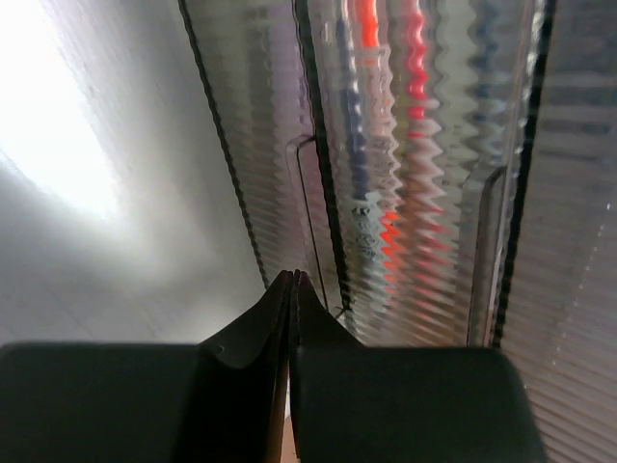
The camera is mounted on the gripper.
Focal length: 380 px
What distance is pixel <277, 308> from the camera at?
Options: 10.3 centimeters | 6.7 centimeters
10.3 centimeters
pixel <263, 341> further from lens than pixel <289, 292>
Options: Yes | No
No
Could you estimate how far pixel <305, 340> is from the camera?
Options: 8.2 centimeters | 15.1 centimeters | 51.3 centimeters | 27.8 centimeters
8.2 centimeters
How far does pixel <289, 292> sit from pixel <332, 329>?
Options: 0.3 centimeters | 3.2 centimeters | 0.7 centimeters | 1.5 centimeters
3.2 centimeters
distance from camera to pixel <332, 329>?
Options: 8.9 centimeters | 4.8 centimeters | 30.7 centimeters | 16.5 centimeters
8.9 centimeters
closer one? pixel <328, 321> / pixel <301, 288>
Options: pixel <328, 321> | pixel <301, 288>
pixel <328, 321>
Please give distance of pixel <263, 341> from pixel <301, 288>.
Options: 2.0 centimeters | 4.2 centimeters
4.2 centimeters
